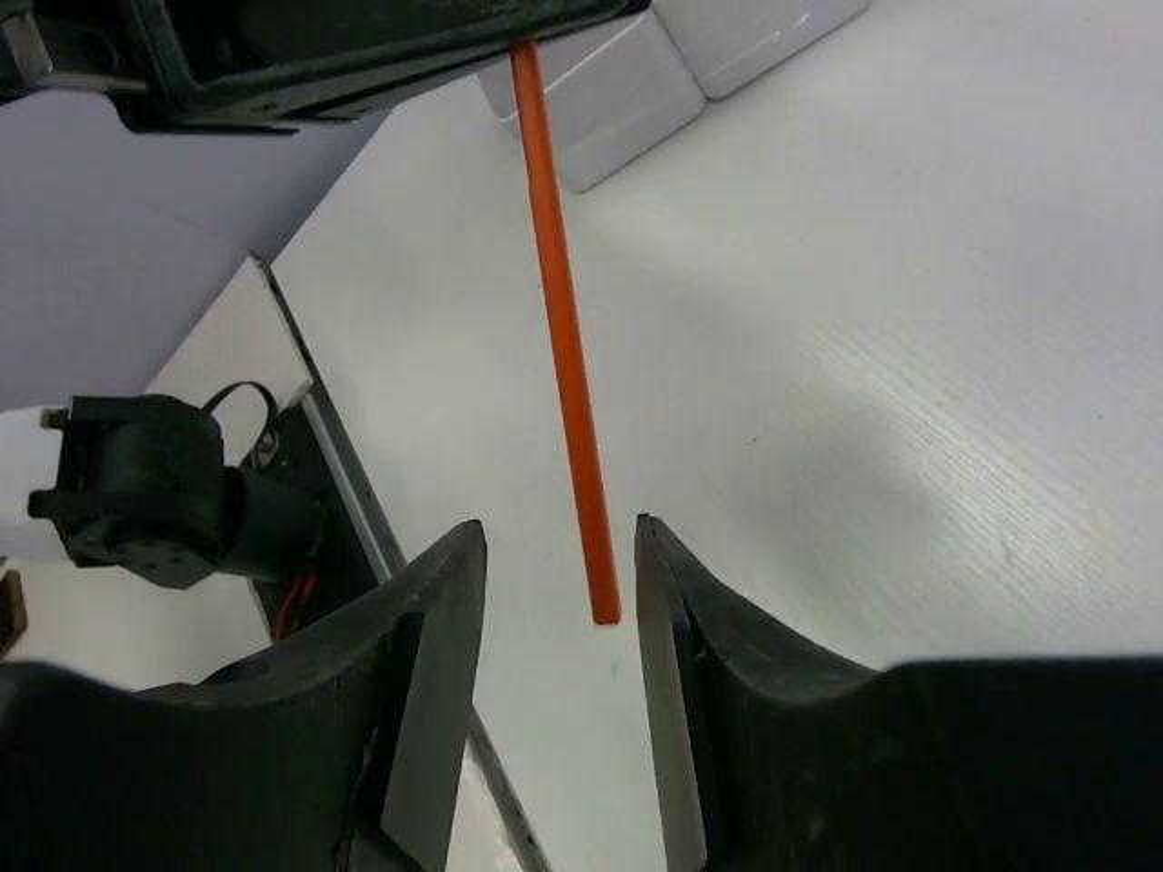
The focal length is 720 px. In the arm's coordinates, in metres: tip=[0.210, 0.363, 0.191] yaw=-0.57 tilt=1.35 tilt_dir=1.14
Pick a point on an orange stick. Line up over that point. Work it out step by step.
Orange stick: pixel (527, 68)
Spot straight below the gripper: (809, 641)
Gap right in the picture ≈ 0.024 m, after correcting for the viewing angle (in raw pixels, the point is left of the landing spot)
Gap up in the picture ≈ 0.075 m
Picture right, in the arm's axes = (cos(yaw), sin(yaw)) = (cos(-0.57), sin(-0.57)) = (0.842, -0.540)
Picture up, in the arm's axes = (-sin(yaw), cos(yaw)) = (0.540, 0.842)
Move = gap right * picture right + gap up * picture up = 0.024 * (0.842, -0.540) + 0.075 * (0.540, 0.842) = (0.061, 0.050) m
Target = tip + move = (0.210, 0.363) + (0.061, 0.050) = (0.271, 0.413) m
Length of the move = sqrt(0.061^2 + 0.050^2) = 0.079 m
Lined up before the move (within 0.02 m)? 0.079 >= 0.02, so no
